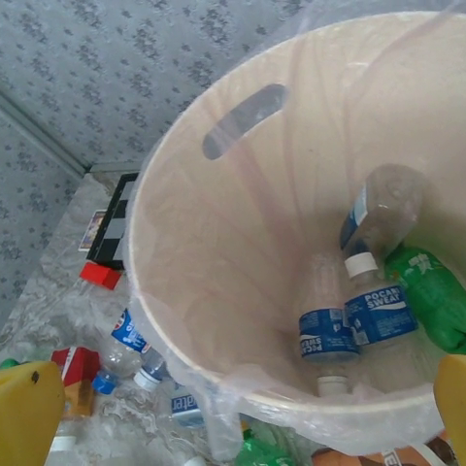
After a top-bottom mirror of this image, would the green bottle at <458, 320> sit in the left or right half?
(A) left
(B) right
B
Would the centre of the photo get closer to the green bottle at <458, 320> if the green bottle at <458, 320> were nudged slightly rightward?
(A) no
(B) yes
A
